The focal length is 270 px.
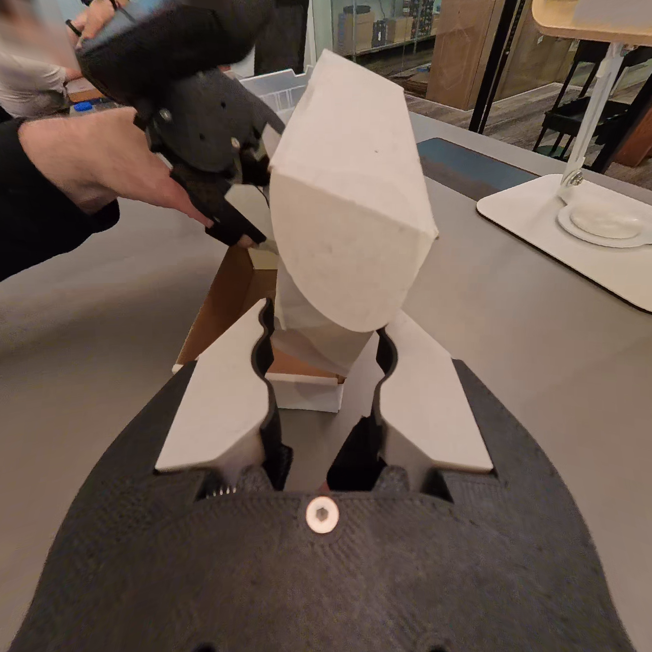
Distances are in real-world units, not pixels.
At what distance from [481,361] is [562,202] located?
0.897ft

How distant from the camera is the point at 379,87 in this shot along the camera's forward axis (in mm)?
97

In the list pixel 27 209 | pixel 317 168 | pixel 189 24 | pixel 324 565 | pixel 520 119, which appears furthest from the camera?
pixel 520 119

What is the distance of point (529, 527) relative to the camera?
52 mm

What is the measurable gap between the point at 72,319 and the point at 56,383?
7.9cm

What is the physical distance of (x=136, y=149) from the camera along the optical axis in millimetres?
190

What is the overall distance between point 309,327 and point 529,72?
4230 mm

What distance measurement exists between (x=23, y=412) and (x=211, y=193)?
235 mm

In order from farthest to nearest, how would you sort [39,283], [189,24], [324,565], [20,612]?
[39,283] > [20,612] > [189,24] > [324,565]

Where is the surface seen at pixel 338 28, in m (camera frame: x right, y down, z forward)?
(0.178, -4.397, 4.041)

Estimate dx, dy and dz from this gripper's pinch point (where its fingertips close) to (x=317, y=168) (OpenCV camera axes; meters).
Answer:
(-0.003, -0.023, -0.087)

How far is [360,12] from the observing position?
3884mm

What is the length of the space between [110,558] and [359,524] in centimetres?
4.3

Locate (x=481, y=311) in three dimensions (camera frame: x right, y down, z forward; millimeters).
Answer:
(142, -14, 250)

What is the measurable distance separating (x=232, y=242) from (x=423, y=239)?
0.183m

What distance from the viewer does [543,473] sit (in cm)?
6.0

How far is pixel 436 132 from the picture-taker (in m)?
0.518

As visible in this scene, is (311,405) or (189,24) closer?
(189,24)

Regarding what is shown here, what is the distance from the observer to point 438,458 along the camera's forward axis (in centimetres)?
6.3

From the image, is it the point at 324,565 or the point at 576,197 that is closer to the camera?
the point at 324,565

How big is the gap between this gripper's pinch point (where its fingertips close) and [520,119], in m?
3.475

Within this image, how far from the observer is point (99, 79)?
0.151 m

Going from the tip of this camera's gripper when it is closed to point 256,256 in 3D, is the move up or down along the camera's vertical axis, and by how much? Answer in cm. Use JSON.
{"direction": "up", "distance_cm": 5.7}

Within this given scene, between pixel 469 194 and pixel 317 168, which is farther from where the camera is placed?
pixel 469 194

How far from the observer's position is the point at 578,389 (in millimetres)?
200

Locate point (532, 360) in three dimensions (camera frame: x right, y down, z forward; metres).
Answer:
(0.164, 0.027, 0.217)

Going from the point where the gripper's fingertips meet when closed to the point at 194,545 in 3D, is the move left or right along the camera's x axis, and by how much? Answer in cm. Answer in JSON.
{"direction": "left", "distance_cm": 2.2}
